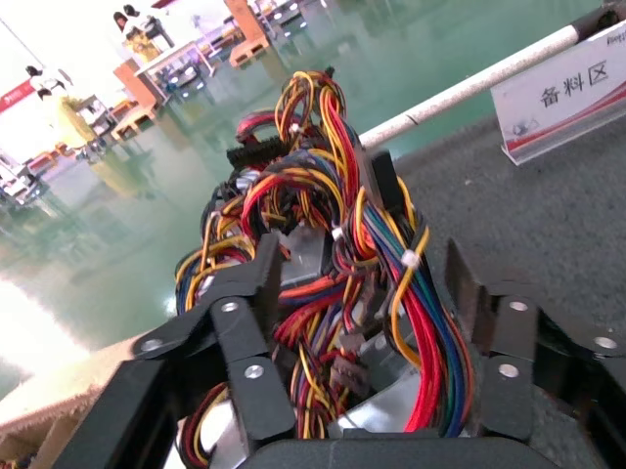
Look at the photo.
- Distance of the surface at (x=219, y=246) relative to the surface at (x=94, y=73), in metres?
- about 7.644 m
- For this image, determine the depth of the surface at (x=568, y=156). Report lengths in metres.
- about 0.498 m
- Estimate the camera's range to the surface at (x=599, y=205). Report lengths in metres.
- about 0.425 m
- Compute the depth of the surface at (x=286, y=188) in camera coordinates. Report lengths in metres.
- about 0.400 m
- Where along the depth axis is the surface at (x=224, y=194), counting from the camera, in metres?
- about 0.516 m
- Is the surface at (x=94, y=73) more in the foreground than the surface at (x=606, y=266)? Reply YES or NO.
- NO
